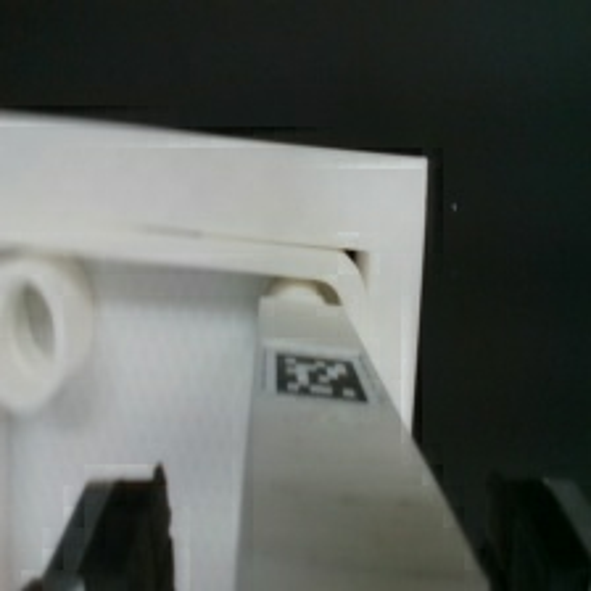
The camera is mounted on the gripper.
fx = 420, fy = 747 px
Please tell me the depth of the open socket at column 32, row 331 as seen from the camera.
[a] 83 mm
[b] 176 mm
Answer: b
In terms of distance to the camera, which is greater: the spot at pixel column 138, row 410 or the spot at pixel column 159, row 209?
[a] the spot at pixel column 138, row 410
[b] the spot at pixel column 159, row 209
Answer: a
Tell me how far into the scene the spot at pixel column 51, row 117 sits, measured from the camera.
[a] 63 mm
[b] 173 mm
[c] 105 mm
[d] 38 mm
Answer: b
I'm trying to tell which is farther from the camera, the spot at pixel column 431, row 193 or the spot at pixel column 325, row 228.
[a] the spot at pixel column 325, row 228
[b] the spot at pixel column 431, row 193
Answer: b
